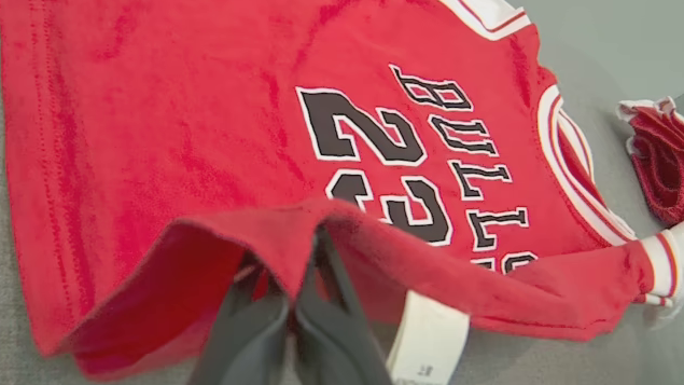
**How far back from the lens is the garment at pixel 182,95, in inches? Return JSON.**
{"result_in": 8.9}

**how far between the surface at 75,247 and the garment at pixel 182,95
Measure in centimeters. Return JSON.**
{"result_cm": 8.8}

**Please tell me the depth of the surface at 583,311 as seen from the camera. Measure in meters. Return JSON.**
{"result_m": 0.260}

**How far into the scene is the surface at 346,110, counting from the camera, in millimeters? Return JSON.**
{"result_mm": 290}

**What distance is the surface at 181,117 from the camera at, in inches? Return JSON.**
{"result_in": 8.7}

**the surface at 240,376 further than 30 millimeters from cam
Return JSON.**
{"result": true}

